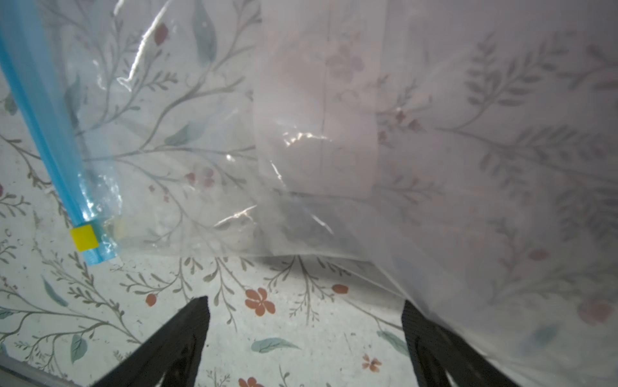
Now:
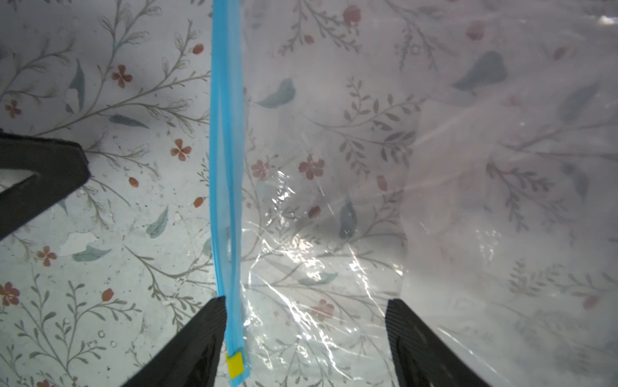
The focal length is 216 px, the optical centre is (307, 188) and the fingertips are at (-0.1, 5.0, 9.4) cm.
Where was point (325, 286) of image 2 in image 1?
[197, 143]
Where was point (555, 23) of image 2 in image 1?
out of view
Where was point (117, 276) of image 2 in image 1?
[0, 167]
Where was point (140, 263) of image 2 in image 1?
[12, 149]
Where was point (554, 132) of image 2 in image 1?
out of view
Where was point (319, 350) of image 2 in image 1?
[207, 231]
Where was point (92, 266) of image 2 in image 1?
out of view
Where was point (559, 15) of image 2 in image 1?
out of view
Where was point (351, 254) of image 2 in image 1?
[218, 88]
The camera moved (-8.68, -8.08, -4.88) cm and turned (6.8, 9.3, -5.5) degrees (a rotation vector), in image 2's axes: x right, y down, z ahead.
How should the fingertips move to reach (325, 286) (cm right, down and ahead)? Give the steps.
Same point in image 1: (197, 143)
Lens distortion: small
Corrected for the turn = (197, 143) rotated by (-6.8, -9.3, 5.5) degrees = (156, 153)
Parallax in x = 156 − 325 = -169 px
Pixels from centre = 156 − 307 = -151 px
Depth = (focal length × move right − pixels from centre × move ahead) / parallax = (216 × (-8.68) − (-151) × (-4.88)) / (-169) = (-1874.88 − 736.88) / (-169) = -2611.76 / (-169) = 15.5 cm
Right of the camera ≈ 1.3 cm
Down from the camera ≈ 6.6 cm
From the fingertips = (right, down, depth) − fingertips = (1.3, 6.6, 15.5) − (-0.1, 5.0, 9.4) = (1.4, 1.6, 6.1) cm
Is that point where the fingertips would close? no
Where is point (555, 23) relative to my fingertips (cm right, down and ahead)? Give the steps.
Same point in image 1: out of view, so can't triangulate
Depth by eye ≈ 13.2 cm
Right of the camera ≈ 15.3 cm
Down from the camera ≈ -9.4 cm
From the fingertips = (right, down, depth) − fingertips = (15.3, -9.4, 13.2) − (-0.1, 5.0, 9.4) = (15.4, -14.4, 3.8) cm
Is that point where the fingertips would close? no
